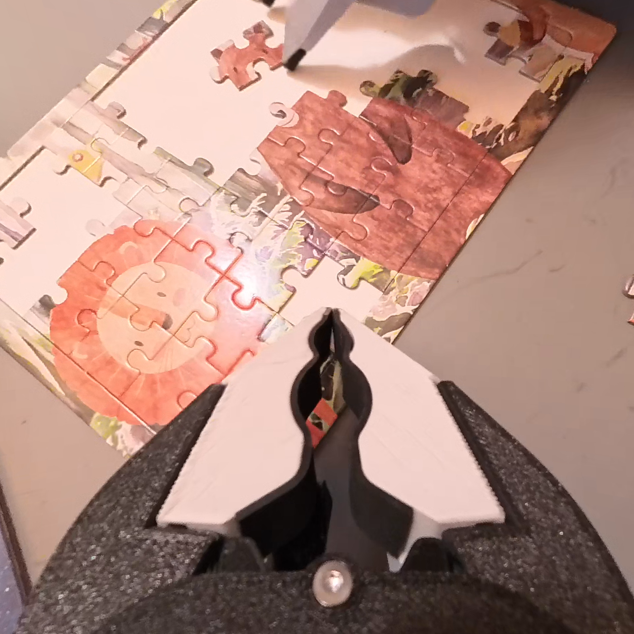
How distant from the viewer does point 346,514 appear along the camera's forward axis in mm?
130

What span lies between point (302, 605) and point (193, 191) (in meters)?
0.180

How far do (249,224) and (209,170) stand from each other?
1.48 inches

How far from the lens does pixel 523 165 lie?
171mm

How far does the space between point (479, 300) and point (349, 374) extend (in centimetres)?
7.9

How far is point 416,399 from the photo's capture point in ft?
0.286

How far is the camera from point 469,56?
194 millimetres

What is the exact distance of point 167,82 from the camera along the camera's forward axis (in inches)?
8.31

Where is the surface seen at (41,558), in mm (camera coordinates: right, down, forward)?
(-104, 94, 139)

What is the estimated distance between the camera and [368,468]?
7.0 centimetres

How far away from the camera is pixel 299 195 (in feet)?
0.586

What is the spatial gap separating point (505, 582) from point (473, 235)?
5.56 inches

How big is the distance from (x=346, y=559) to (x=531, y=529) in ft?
0.283

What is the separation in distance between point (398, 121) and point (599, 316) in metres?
0.129

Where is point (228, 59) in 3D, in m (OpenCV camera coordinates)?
(-0.045, -0.135, 0.211)

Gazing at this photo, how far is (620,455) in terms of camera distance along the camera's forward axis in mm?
125

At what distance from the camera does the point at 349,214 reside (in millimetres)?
172

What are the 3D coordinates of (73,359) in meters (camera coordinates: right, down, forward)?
(-0.104, 0.020, 0.164)
